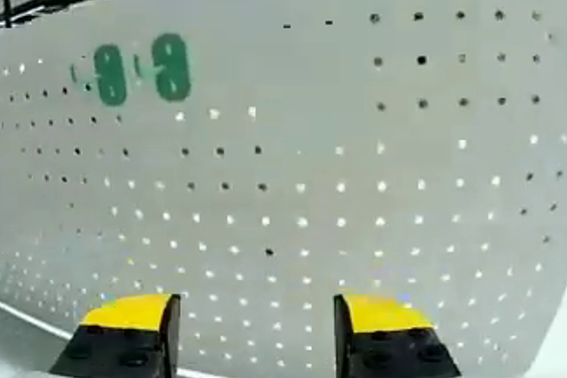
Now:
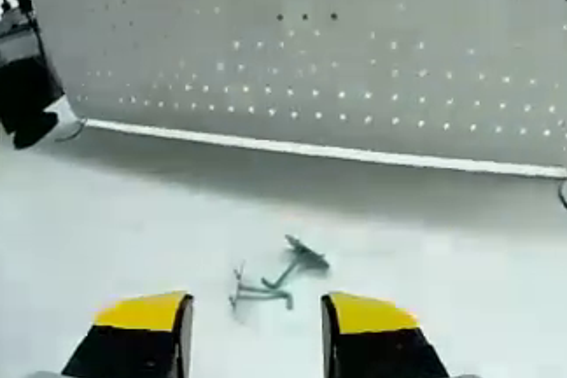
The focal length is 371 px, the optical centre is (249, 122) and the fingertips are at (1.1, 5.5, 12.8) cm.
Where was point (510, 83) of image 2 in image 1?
[450, 305]
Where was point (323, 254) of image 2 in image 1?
out of view
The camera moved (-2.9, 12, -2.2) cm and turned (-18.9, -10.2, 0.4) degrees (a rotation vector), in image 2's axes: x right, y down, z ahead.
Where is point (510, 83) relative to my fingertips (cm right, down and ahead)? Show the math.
Match in image 1: (450, 305)
Lens distortion: too large to triangulate
Depth by eye: about 26.2 cm
Right of the camera: about 22.5 cm
Down from the camera: about -3.4 cm
Offset = (right, down, depth) - fingertips = (22.5, -3.4, 26.2) - (1.1, 5.5, 12.8) = (21.4, -8.9, 13.4) cm
Between the fingers? no
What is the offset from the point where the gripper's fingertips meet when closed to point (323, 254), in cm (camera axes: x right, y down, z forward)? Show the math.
Match in image 1: out of view, so can't triangulate
Depth by eye: about 27.9 cm
Right of the camera: about 5.9 cm
Down from the camera: about 10.6 cm
Offset = (right, down, depth) - fingertips = (5.9, 10.6, 27.9) - (1.1, 5.5, 12.8) = (4.8, 5.1, 15.1) cm
Between the fingers? no
